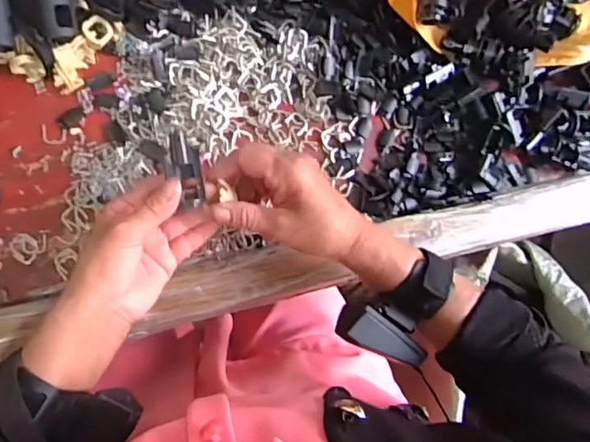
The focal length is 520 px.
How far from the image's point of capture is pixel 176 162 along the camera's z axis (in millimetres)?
365

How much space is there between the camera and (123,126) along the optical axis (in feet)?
1.487

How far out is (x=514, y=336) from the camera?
1.231 feet

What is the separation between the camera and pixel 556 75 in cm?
54.6

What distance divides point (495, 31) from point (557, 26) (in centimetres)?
6.6

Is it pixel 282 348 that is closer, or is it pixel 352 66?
pixel 352 66

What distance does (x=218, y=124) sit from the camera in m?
0.471

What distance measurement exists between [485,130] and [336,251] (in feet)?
0.744

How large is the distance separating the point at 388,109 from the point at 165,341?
0.331m

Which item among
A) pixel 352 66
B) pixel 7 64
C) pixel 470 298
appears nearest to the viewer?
pixel 470 298

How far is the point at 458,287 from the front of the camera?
391 mm

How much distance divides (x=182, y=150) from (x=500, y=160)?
1.049 ft

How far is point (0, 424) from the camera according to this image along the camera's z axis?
29.5 cm

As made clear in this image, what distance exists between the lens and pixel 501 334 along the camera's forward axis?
1.235 feet

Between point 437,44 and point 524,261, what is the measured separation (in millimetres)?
344

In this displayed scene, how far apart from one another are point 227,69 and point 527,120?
30.0cm

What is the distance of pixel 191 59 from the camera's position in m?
0.469

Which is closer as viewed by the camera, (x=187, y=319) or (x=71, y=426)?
(x=71, y=426)

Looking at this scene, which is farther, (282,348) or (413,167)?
(282,348)

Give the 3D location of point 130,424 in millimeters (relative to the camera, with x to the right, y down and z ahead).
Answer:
(-107, 132, 323)

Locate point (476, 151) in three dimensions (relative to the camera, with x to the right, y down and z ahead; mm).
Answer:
(169, -64, 506)

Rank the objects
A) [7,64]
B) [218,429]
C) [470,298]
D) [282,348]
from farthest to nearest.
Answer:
[282,348]
[7,64]
[470,298]
[218,429]

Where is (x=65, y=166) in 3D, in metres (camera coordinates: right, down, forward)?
(-0.196, -0.046, 0.440)
